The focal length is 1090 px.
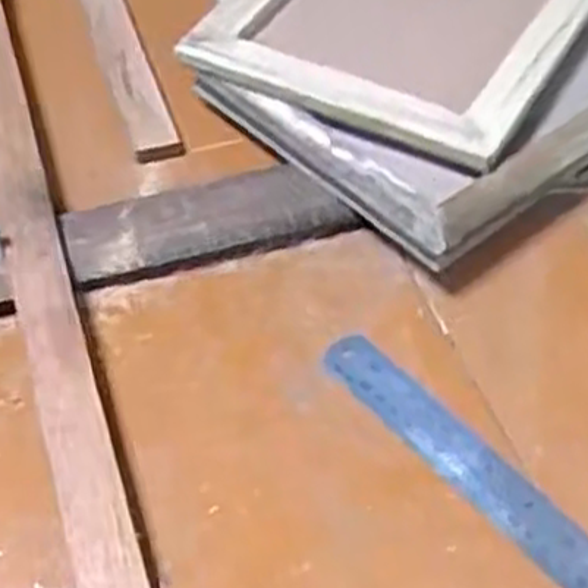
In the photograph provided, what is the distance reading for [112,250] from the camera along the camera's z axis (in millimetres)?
583

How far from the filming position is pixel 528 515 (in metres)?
0.51

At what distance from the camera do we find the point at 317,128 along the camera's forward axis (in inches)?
24.97

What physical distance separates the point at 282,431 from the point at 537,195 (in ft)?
0.66

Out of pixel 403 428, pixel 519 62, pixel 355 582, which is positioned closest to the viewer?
pixel 355 582

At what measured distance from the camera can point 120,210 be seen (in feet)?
1.98

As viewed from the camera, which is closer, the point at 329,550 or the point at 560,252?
the point at 329,550

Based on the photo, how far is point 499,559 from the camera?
49.0 cm

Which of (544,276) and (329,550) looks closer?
(329,550)

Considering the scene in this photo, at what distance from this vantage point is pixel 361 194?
607 millimetres

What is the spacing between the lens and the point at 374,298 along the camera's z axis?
58.0cm

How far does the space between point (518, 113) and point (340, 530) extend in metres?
0.27

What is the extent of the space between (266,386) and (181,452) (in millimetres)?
57

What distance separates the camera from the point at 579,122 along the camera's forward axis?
63.8 centimetres

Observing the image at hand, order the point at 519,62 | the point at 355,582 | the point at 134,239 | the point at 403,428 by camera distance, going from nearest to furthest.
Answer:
1. the point at 355,582
2. the point at 403,428
3. the point at 134,239
4. the point at 519,62

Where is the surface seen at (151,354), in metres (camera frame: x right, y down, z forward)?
(-0.073, 0.031, 0.564)

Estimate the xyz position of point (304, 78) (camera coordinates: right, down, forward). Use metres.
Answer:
(0.006, -0.127, 0.642)

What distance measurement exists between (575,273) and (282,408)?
0.587ft

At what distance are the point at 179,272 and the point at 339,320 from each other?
0.303 ft

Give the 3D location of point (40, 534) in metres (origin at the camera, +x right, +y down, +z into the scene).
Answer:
(-0.115, 0.109, 0.496)

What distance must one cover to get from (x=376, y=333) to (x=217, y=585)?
157 mm

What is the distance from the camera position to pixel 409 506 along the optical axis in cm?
50.5

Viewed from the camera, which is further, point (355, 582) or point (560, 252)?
point (560, 252)
